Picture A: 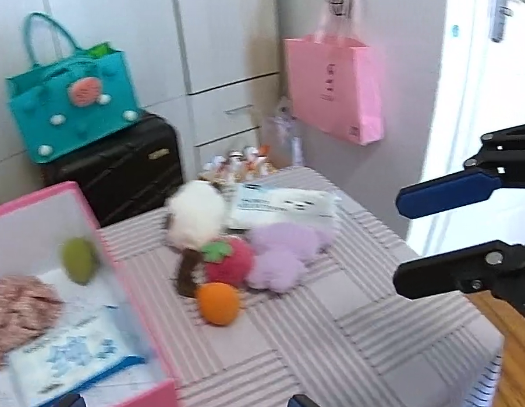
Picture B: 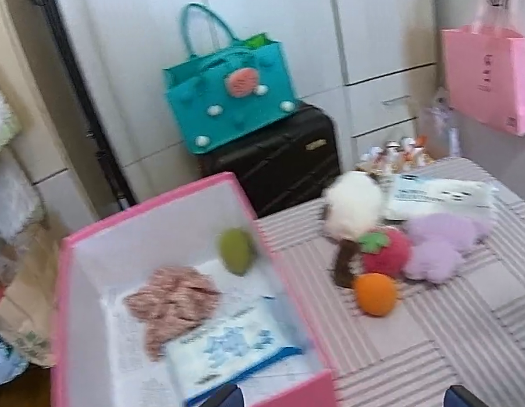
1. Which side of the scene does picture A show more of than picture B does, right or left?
right
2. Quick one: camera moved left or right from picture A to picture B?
left
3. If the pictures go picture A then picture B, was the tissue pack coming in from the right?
no
